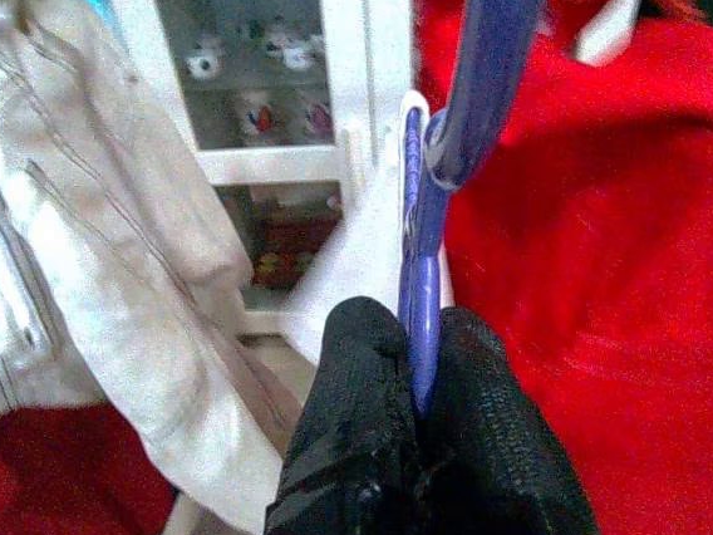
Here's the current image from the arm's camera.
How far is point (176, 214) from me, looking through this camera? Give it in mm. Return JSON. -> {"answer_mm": 430}
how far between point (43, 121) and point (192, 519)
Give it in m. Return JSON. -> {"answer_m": 0.745}
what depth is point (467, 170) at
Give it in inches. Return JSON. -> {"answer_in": 2.4}
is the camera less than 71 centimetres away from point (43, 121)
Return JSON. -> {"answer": true}
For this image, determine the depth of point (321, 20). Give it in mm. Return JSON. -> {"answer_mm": 719}
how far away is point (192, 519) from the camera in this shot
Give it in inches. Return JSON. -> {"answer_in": 32.8}
